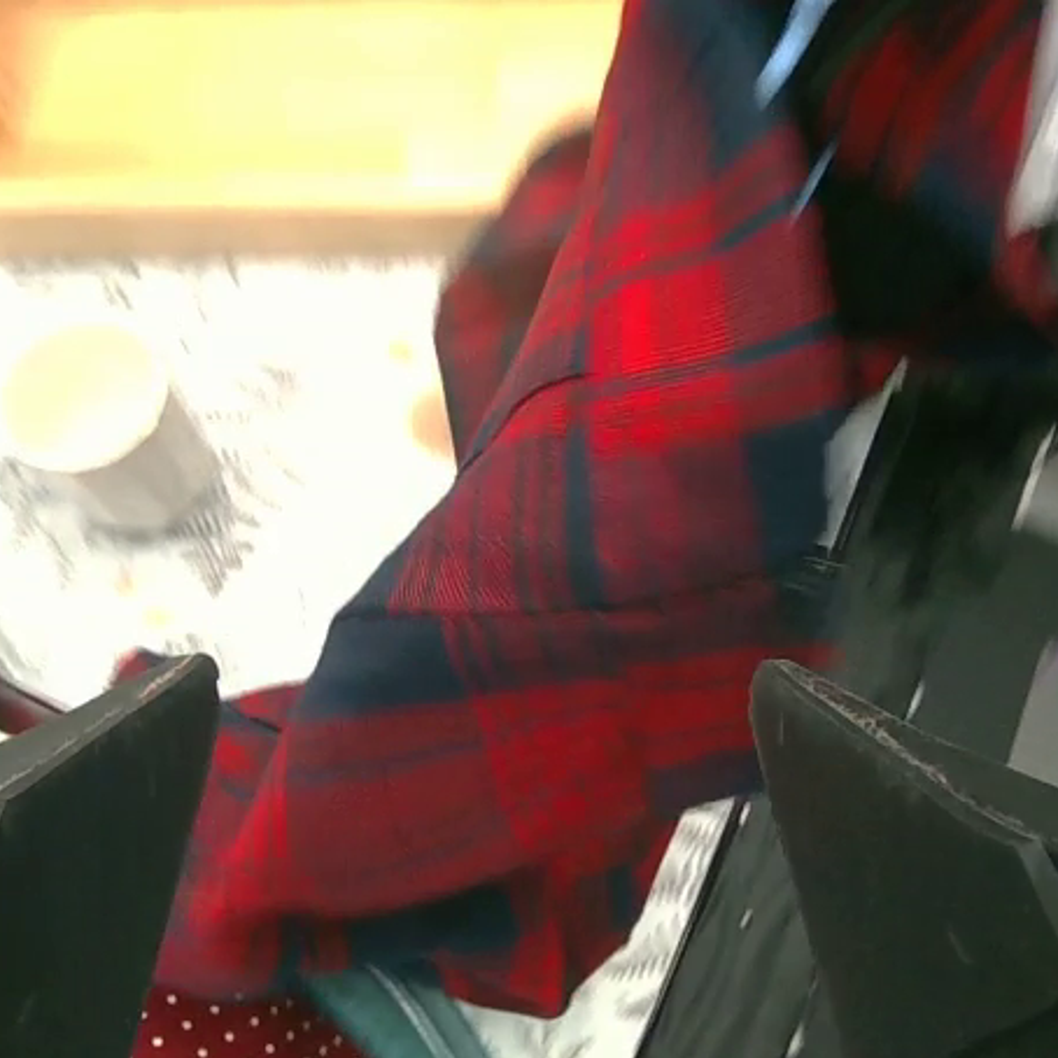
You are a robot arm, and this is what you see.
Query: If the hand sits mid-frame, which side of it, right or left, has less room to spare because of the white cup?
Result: left
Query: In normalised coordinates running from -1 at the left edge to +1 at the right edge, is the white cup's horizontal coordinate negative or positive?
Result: negative
